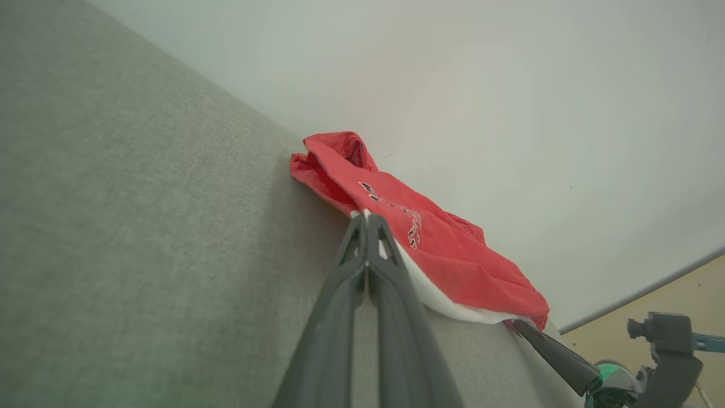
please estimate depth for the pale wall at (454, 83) Looks like 16.9 inches.
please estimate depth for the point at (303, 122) Looks like 17.0 inches.
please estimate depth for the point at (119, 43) Looks like 6.4 inches.
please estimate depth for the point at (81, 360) Looks like 2.5 inches.
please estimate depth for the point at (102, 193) Looks like 3.7 inches.
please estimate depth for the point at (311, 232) Looks like 6.5 inches.
